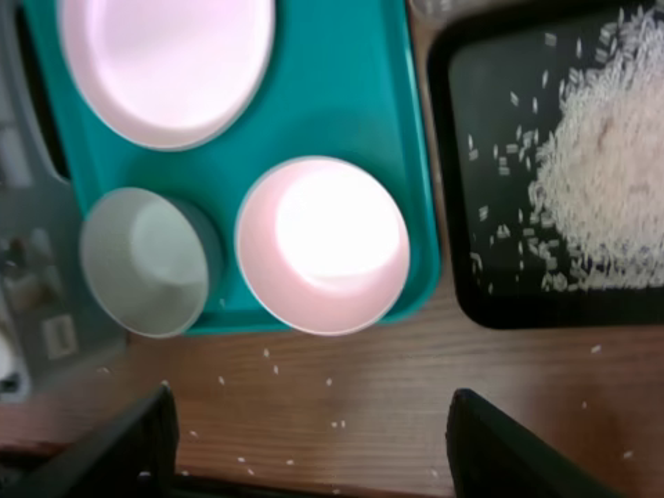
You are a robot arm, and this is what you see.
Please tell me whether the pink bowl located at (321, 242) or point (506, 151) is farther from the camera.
the pink bowl located at (321, 242)
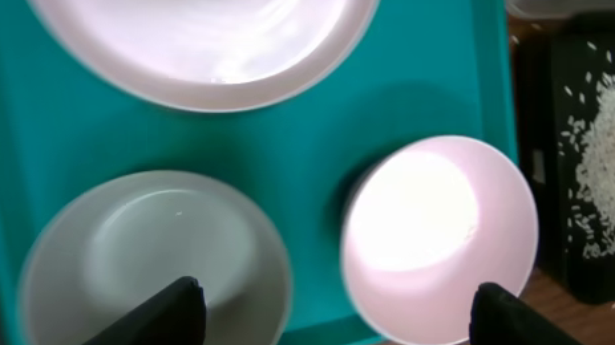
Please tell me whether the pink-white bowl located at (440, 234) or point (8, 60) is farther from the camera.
the pink-white bowl located at (440, 234)
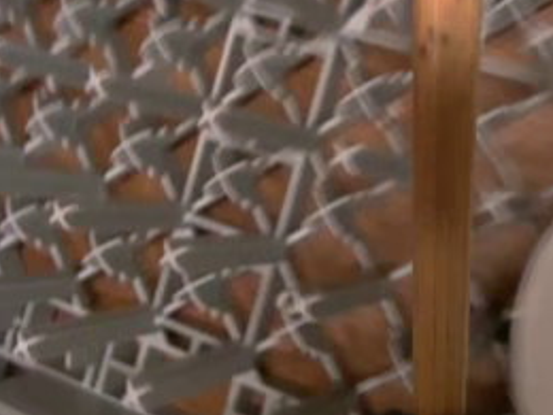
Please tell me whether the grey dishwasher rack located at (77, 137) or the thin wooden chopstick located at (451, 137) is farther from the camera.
the grey dishwasher rack
